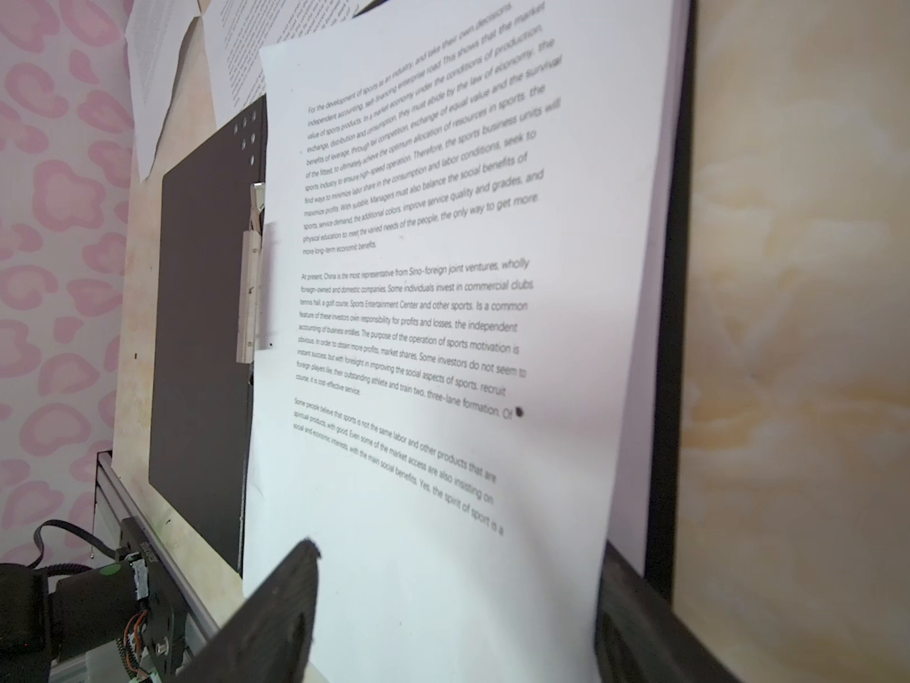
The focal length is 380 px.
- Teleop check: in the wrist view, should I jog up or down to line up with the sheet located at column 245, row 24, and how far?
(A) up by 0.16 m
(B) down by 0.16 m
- (A)
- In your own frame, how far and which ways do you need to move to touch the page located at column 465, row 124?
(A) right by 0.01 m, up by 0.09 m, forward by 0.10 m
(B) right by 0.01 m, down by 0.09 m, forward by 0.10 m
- (A)
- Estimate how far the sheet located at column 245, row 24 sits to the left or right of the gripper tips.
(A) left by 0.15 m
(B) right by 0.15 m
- (A)
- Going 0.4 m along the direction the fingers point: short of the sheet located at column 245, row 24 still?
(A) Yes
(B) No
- (B)
